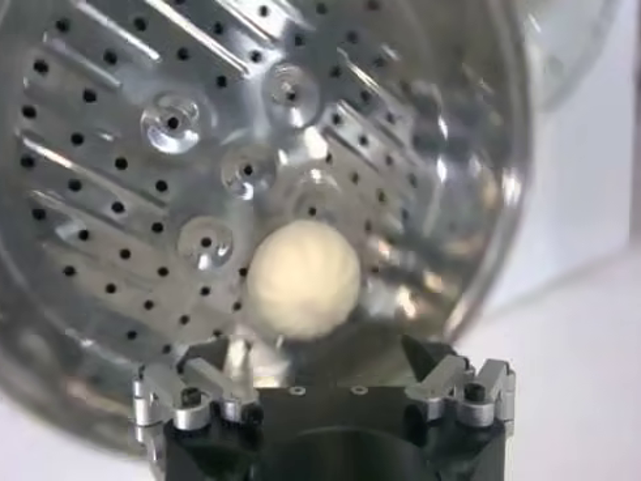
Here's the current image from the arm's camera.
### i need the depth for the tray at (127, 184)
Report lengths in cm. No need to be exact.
About 24 cm.

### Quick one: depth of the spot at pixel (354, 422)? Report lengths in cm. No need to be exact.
About 14 cm.

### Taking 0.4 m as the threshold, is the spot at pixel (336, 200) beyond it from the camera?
Nope.

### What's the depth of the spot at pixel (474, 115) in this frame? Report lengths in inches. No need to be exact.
About 11 in.

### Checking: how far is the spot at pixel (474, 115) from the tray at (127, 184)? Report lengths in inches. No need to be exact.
About 8 in.

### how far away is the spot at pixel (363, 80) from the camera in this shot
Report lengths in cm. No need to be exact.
About 28 cm.

